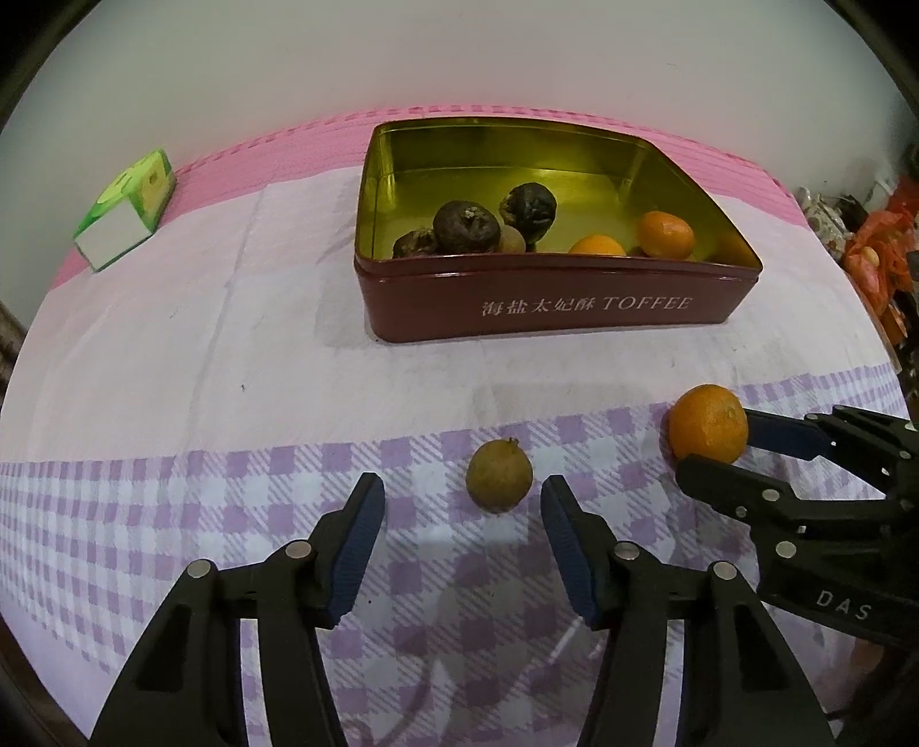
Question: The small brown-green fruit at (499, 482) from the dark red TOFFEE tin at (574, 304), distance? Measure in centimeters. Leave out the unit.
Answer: 9.2

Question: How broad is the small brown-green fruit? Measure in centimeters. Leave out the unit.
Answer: 2.6

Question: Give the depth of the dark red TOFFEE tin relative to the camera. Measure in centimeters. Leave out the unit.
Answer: 16.0

